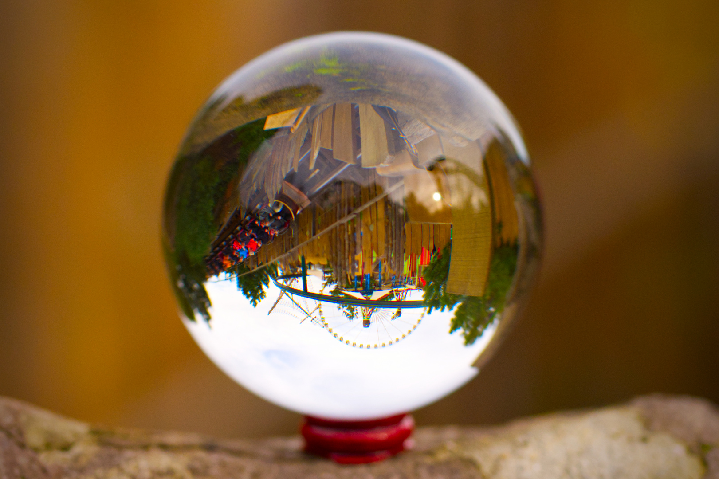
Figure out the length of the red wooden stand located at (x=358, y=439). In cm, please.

2.3 centimeters.

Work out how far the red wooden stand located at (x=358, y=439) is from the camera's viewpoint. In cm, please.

15.5 centimeters.

